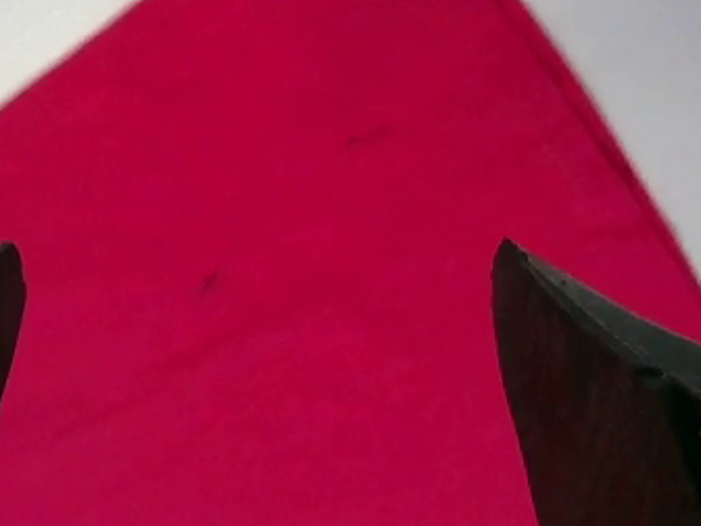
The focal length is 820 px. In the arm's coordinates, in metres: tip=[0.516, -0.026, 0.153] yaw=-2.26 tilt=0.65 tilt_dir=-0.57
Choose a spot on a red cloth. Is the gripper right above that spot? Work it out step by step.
Red cloth: at (253, 462)
Spot straight below the gripper: (305, 130)
Error right in the picture ≈ -0.020 m
Error up in the picture ≈ -0.130 m
Picture right, in the arm's axes = (cos(yaw), sin(yaw)) = (cos(-2.26), sin(-2.26)) = (-0.636, -0.772)
Picture up, in the arm's axes = (-sin(yaw), cos(yaw)) = (0.772, -0.636)
Move = error right × picture right + error up × picture up = -0.020 × (-0.636, -0.772) + (-0.130) × (0.772, -0.636) = (-0.088, 0.098) m
Target = tip + move = (0.516, -0.026) + (-0.088, 0.098) = (0.428, 0.072) m
Length of the move = √((-0.088)² + 0.098²) = 0.132 m
Lined up (within 0.02 m)? 0.132 ≥ 0.02, so no
